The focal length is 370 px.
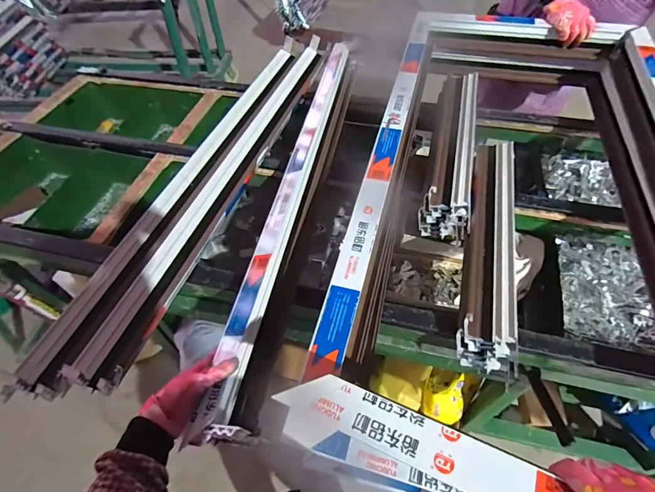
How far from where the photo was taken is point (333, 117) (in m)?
0.97

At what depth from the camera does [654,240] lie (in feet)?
2.31

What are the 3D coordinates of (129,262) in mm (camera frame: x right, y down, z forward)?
(-377, 30, 707)

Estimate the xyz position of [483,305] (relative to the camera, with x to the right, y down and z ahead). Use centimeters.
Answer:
(25.7, 9.8, 61.3)

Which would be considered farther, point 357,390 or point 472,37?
point 472,37

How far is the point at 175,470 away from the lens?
121.2 cm

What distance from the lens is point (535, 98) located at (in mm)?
1336

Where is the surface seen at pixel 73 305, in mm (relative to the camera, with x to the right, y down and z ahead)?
(-431, 101, 631)

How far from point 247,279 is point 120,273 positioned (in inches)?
10.08

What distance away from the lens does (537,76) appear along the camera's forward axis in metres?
1.12

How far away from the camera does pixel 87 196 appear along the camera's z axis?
1.04 m

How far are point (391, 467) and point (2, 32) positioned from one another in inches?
100.95

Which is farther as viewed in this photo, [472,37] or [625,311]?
[472,37]

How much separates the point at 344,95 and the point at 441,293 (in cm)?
62.2

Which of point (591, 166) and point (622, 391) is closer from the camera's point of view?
point (622, 391)

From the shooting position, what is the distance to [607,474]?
0.999 feet

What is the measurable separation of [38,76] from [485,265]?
97.11 inches

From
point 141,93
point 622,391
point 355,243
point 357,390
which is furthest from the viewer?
point 141,93

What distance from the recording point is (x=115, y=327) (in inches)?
24.31

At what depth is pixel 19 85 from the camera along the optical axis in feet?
6.38

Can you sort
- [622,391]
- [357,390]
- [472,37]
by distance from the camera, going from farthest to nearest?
1. [472,37]
2. [622,391]
3. [357,390]

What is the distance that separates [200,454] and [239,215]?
0.83 metres

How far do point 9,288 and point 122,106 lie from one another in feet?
2.20
